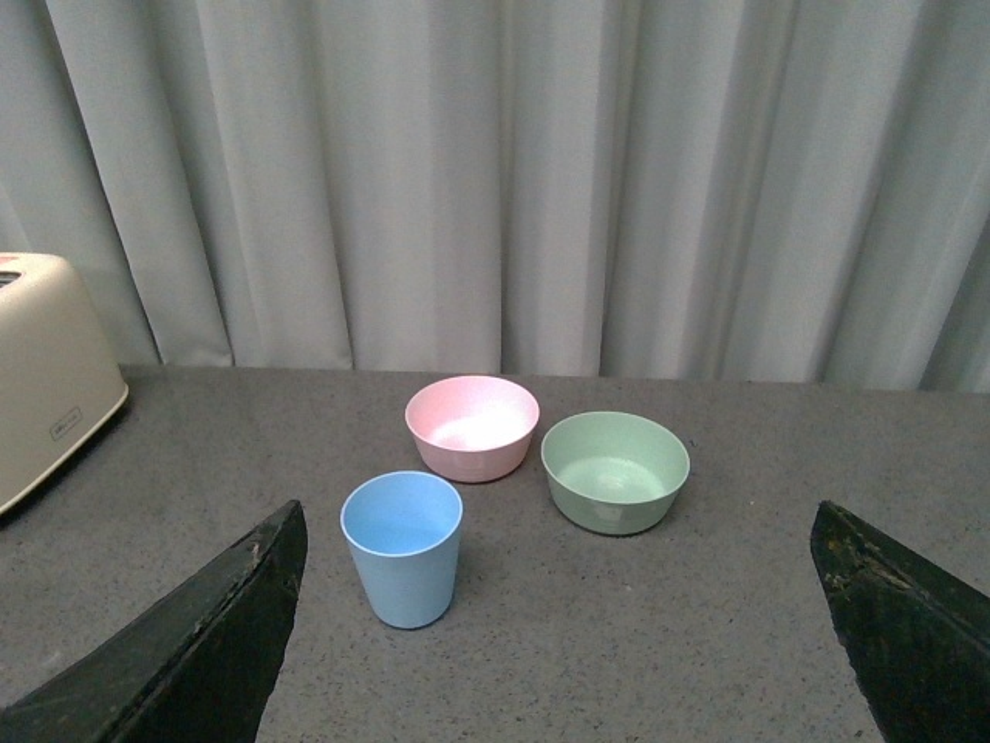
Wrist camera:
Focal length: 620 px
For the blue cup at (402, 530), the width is 6.6 cm.
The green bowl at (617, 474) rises 4.5 cm from the tabletop.
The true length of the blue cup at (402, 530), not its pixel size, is 10.2 cm.
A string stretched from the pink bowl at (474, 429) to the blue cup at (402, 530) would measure 18.1 cm.
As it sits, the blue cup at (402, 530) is 8.4 cm tall.
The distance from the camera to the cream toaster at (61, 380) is 54.1 cm.
